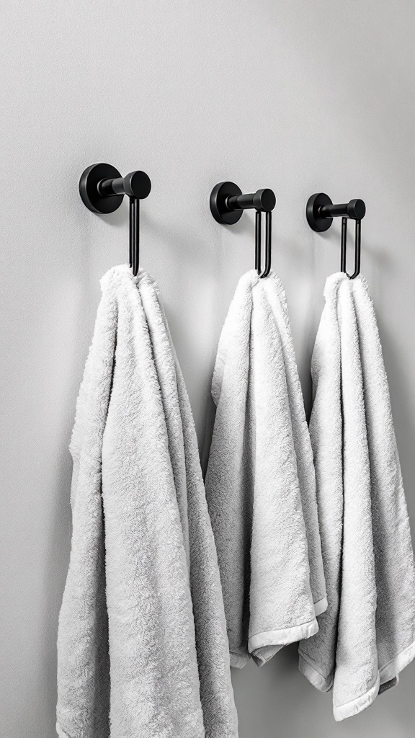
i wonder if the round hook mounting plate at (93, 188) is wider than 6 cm No
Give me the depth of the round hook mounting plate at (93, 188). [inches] 37.8
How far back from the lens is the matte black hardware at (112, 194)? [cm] 95.8
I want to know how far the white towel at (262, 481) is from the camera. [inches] 41.4
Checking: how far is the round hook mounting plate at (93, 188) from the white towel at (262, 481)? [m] 0.360
